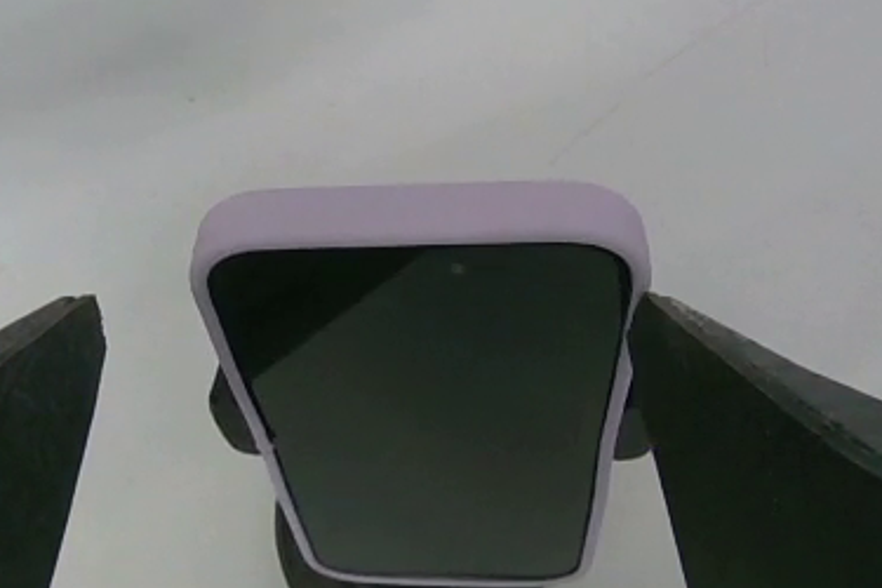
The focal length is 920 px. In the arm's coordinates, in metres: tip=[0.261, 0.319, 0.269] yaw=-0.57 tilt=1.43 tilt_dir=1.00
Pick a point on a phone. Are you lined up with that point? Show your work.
Phone: pixel (426, 377)
Where the gripper would land if lowered vertically: (362, 337)
Offset right in the image ≈ 0.012 m
Offset up in the image ≈ 0.000 m
Image right, in the arm's axes = (cos(yaw), sin(yaw)) = (cos(-0.57), sin(-0.57)) = (0.842, -0.540)
Image up, in the arm's axes = (-sin(yaw), cos(yaw)) = (0.540, 0.842)
Move = offset right × image right + offset up × image up = 0.012 × (0.842, -0.540) + 0.000 × (0.540, 0.842) = (0.010, -0.006) m
Goal = tip + move = (0.261, 0.319) + (0.010, -0.006) = (0.271, 0.313) m
Length of the move = √(0.010² + (-0.006)²) = 0.012 m
Lined up (within 0.02 m)? 0.012 < 0.02, so yes
